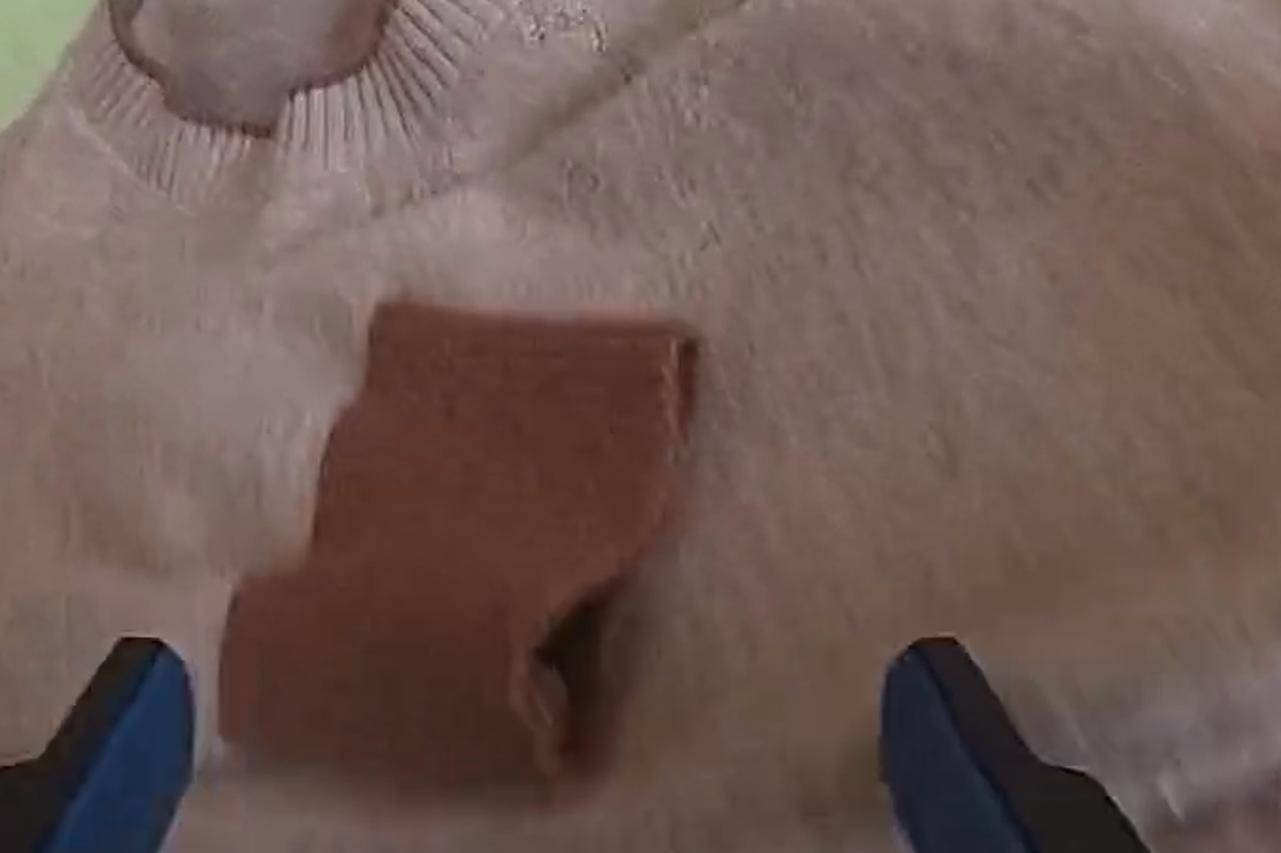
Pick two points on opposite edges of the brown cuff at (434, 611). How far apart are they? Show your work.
Physical span ≈ 8.0 cm
Opposite edges: (378, 783), (532, 314)
Span in the image = √((532 - 378)² + (783 - 314)²) = 494 px
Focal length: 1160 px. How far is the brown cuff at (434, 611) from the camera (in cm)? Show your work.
Distance from the camera = focal length × physical span / span in the image = 1160 × 8.0 / 494 = 18.8 cm
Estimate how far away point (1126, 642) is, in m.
0.116
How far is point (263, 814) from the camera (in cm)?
18.8
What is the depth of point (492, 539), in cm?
17.6
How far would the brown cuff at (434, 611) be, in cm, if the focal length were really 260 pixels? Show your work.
Distance from the camera = focal length × physical span / span in the image = 260 × 8.0 / 494 = 4.2 cm
